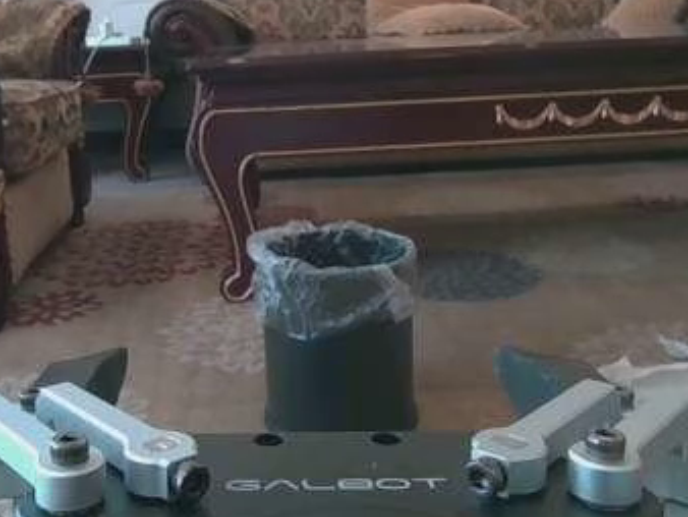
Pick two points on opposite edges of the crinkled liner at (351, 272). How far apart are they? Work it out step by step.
Real size ≈ 22.5 cm
Opposite edges: (255, 288), (416, 262)
Size in the image = √((416 − 255)² + (288 − 262)²) = 163 px
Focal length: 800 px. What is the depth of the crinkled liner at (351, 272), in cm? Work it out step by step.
Distance = focal length × real size ÷ size in the image = 800 × 22.5 ÷ 163 = 110.4 cm
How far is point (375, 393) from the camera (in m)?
1.104
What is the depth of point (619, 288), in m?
1.693
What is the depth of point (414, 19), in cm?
289.6
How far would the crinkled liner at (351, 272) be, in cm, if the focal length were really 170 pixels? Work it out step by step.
Distance = focal length × real size ÷ size in the image = 170 × 22.5 ÷ 163 = 23.5 cm
